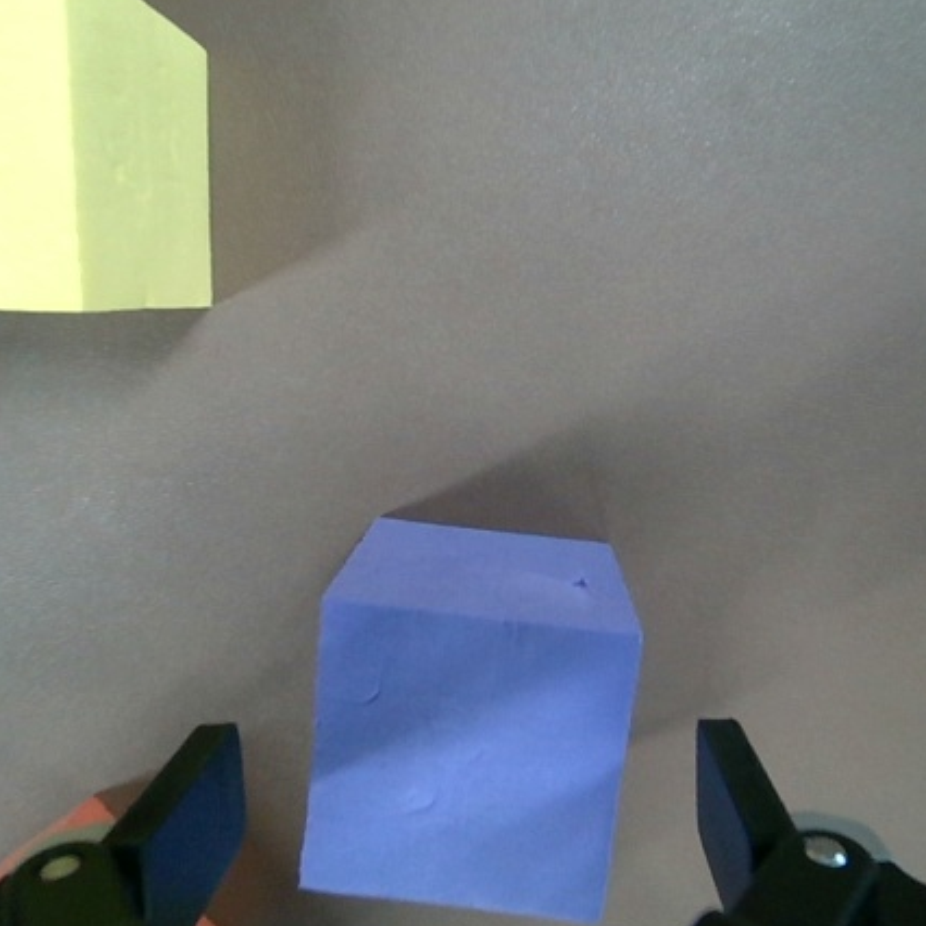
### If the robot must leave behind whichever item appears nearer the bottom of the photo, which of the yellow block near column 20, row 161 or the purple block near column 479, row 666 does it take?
The yellow block.

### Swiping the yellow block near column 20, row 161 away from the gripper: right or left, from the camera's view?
Left.

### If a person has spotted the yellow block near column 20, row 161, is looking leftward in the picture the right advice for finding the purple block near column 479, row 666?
No.

